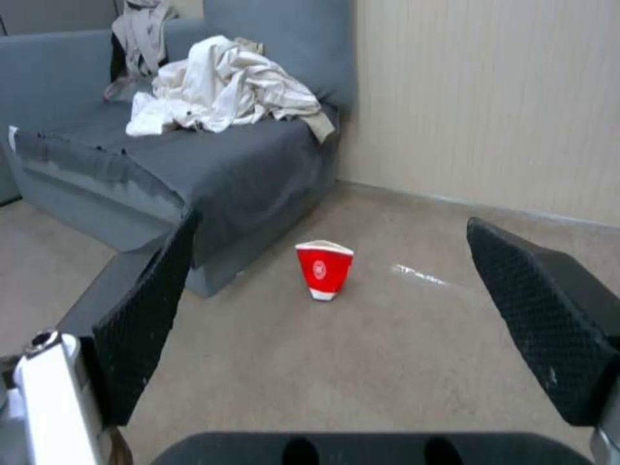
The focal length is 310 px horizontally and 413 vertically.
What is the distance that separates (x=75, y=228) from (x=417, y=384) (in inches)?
52.93

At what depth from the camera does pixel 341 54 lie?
44.13 inches

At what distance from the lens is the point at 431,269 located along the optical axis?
2.875 ft

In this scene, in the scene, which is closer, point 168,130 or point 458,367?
point 458,367

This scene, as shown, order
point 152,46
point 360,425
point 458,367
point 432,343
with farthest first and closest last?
point 152,46
point 432,343
point 458,367
point 360,425

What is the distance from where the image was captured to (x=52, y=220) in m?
1.348

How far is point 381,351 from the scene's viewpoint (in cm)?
68.0

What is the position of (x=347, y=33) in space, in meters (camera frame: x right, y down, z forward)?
(0.130, -0.534, 1.113)

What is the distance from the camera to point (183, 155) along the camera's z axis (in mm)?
830

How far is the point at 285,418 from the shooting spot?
0.582 metres

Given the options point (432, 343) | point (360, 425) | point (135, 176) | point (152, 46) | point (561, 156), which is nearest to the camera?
point (360, 425)

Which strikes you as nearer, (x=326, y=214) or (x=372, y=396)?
(x=372, y=396)

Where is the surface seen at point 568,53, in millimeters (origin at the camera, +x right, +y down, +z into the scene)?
(720, -379, 874)

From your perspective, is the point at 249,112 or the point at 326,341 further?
the point at 249,112

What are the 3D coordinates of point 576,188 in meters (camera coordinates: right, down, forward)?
(0.811, -0.106, 0.956)

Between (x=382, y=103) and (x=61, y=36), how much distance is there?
4.958 feet

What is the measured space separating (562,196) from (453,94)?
412 millimetres

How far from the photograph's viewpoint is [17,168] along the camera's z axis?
56.70 inches

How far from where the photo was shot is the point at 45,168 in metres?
1.178

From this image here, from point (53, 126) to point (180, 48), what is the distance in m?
0.564

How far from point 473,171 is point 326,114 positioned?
534 mm

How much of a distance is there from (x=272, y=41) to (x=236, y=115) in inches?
10.74

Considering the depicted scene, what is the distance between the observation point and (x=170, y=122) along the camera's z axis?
3.253ft
